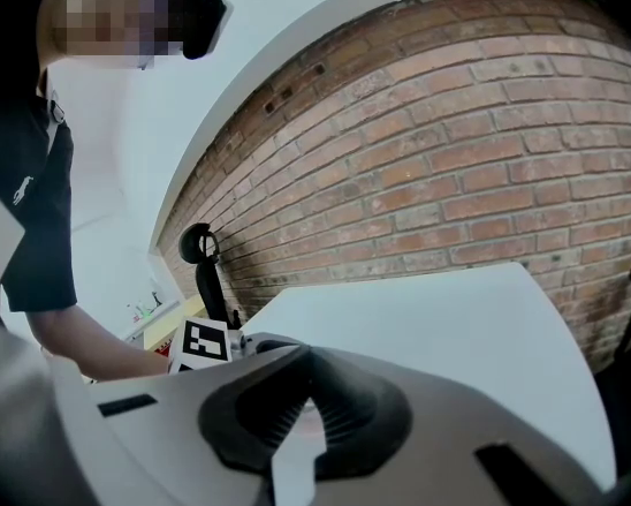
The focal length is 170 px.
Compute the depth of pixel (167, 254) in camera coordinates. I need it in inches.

60 in

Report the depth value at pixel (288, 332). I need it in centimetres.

44 cm

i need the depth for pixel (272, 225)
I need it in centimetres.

63 cm

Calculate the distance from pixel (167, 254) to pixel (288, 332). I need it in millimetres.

1865 mm

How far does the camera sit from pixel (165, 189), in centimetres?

71 cm

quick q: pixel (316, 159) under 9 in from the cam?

no

